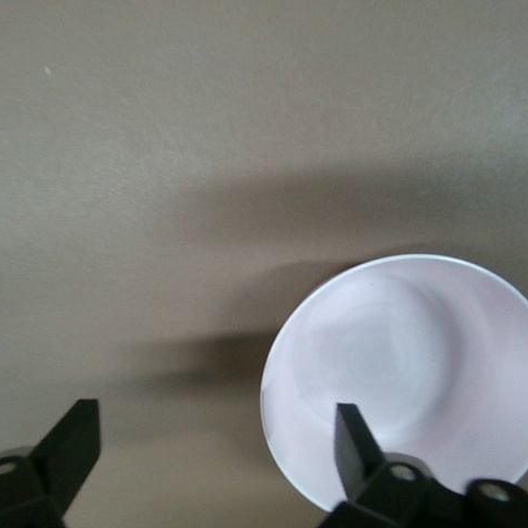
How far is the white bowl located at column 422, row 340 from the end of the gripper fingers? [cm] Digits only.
11.1
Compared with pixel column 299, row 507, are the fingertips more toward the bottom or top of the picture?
top
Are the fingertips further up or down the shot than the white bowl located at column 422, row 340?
down
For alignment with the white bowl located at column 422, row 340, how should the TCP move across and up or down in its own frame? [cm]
right 9.8; up 2.3
